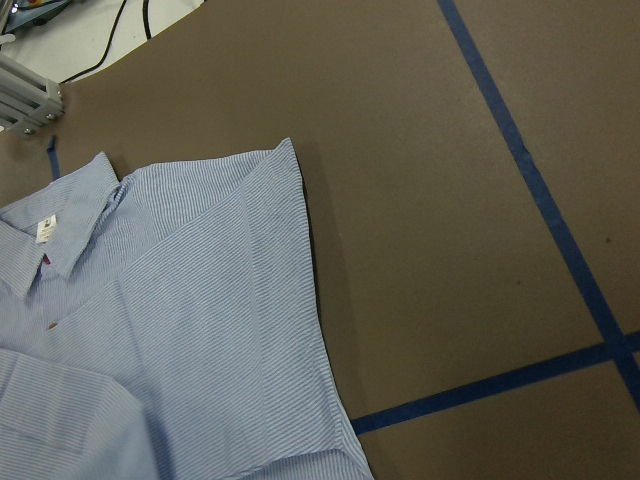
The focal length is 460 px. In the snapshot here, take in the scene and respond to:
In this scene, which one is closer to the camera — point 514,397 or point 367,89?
point 514,397

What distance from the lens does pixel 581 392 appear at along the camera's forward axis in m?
0.258

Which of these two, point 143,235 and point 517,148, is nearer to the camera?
point 517,148

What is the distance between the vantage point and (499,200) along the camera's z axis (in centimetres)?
29.9

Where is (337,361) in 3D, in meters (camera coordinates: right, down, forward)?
(0.011, 0.084, 0.315)

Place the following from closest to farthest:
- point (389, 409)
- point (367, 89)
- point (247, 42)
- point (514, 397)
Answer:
1. point (514, 397)
2. point (389, 409)
3. point (367, 89)
4. point (247, 42)

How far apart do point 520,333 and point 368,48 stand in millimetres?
238

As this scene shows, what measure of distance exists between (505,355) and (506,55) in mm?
202

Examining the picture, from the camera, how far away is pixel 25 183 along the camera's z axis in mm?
488

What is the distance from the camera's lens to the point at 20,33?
74.9cm

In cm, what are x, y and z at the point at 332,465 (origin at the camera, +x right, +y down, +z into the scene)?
(0.7, 14.7, 29.9)

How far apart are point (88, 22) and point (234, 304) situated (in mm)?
573

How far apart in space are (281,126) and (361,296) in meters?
0.157

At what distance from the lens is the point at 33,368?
418 millimetres

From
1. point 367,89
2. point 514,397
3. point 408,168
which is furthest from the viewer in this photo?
point 367,89

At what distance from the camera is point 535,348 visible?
0.892ft

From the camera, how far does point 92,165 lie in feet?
1.449

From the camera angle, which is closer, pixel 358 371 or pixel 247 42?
pixel 358 371

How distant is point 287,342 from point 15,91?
365mm

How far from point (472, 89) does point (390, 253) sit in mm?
129

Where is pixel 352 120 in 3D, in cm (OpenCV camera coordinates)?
(2.4, -9.0, 35.4)

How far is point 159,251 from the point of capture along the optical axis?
1.288 ft

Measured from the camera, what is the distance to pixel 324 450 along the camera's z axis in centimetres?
30.2
